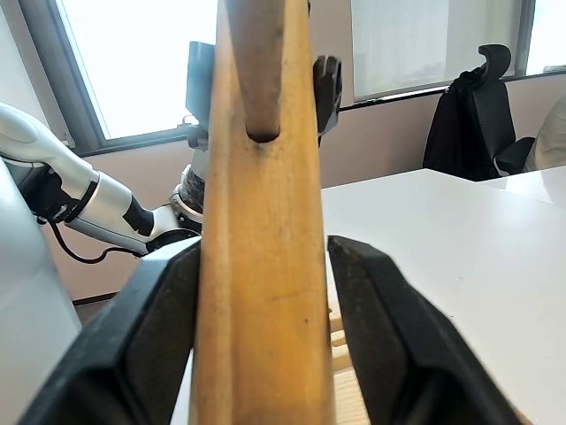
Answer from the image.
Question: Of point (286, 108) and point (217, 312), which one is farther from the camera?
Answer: Point (286, 108).

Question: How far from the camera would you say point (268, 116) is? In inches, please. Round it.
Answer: 4 inches.

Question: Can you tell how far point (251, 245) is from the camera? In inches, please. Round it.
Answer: 3 inches.

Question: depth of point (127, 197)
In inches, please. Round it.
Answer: 14 inches.

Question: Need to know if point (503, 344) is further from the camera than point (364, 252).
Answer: Yes.

